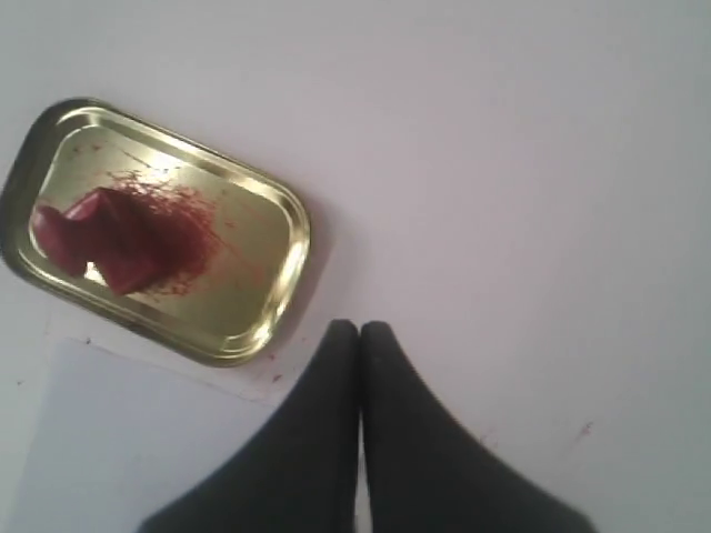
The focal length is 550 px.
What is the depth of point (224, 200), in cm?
23.4
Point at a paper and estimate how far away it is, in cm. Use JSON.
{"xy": [133, 444], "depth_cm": 23.7}
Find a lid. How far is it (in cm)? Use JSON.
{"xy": [258, 222], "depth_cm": 23.2}
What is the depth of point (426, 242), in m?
0.226
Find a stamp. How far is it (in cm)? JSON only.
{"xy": [98, 239], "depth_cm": 22.4}
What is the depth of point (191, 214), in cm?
23.6
